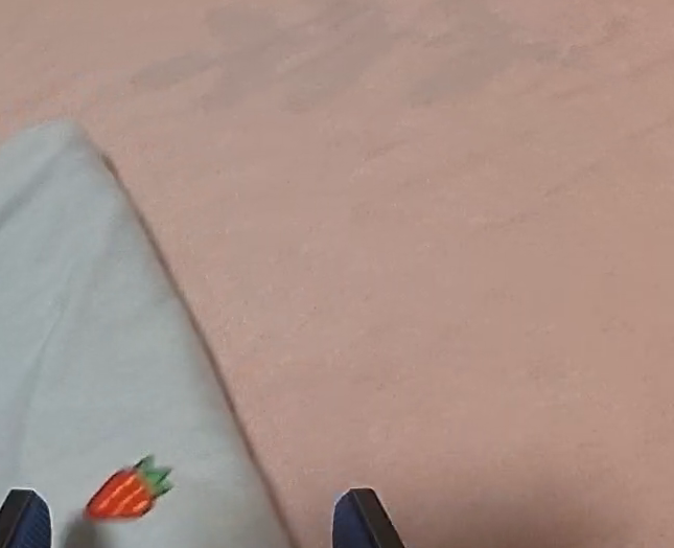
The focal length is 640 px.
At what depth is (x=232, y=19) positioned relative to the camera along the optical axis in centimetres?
27.1

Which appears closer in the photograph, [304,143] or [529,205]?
[529,205]

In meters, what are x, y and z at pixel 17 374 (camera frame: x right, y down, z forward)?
(-0.090, 0.028, 0.167)

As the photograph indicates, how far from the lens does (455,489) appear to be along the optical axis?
14.9cm

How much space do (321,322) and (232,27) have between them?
6.08 inches

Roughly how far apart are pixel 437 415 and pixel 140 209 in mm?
120

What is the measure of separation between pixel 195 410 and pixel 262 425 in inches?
0.71

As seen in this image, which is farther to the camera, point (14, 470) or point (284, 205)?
point (284, 205)

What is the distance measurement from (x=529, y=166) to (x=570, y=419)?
0.084 metres

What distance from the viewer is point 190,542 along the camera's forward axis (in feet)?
0.446

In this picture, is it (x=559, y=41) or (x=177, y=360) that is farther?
(x=559, y=41)

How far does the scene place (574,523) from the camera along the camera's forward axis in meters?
0.141

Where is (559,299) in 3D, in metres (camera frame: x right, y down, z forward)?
(0.063, 0.006, 0.175)

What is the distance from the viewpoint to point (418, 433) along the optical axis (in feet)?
0.519

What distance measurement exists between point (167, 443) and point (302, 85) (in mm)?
144

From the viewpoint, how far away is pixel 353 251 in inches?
7.53

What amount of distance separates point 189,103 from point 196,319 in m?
0.099

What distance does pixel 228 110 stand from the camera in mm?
235

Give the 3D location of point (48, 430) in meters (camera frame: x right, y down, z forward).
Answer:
(-0.075, 0.041, 0.155)

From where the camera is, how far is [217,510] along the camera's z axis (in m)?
0.142

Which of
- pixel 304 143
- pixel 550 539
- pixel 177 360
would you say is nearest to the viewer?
pixel 550 539

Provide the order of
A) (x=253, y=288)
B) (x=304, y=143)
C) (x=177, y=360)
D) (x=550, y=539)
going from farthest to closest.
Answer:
(x=304, y=143) → (x=253, y=288) → (x=177, y=360) → (x=550, y=539)

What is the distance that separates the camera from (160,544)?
5.33 inches
